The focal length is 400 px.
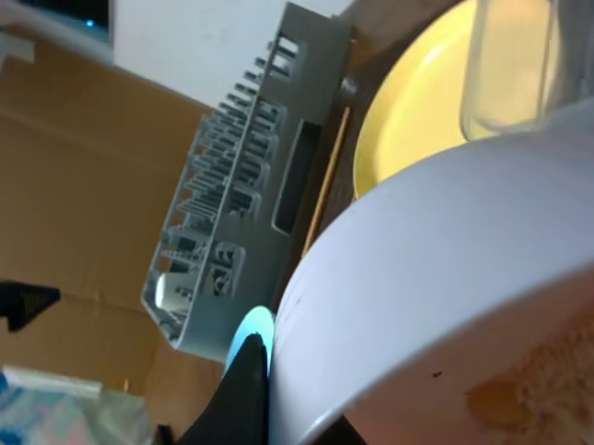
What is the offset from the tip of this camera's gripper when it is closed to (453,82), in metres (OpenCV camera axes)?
(0.129, -0.144, 0.227)

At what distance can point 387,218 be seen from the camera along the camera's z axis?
3.24 inches

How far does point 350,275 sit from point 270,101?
45.8 centimetres

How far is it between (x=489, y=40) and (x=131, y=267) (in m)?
1.039

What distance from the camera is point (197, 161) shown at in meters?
0.853

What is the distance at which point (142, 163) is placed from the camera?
1063 mm

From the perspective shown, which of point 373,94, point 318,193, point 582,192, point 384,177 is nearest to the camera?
point 582,192

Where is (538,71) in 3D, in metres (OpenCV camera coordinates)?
(0.089, -0.056, 0.153)

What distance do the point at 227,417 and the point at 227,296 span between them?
1.351 ft

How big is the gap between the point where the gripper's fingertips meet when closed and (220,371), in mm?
520

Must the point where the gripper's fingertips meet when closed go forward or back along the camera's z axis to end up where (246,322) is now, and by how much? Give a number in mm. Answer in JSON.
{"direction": "forward", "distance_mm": 329}

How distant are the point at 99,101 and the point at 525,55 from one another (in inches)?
42.84

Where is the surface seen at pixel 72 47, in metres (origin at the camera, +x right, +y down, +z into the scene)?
(-0.586, -0.458, 1.000)

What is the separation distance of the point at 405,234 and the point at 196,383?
664 mm

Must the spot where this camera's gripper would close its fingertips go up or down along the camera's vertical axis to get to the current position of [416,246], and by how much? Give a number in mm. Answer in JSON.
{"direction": "up", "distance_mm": 30}

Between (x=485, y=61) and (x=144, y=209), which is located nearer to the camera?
(x=485, y=61)

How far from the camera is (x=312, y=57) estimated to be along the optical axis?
532 mm

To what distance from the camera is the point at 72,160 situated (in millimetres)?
988

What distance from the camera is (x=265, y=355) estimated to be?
8.5 centimetres

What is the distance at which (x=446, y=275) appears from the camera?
0.214 ft

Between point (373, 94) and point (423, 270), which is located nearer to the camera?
point (423, 270)

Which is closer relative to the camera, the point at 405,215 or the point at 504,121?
the point at 405,215

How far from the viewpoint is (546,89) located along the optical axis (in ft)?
0.495

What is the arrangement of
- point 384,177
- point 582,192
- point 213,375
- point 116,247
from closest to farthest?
point 582,192, point 384,177, point 213,375, point 116,247

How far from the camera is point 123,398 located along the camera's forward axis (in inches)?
40.23

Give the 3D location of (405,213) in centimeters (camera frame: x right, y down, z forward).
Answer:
(2.1, -0.2, 8.0)

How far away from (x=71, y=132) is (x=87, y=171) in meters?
0.105
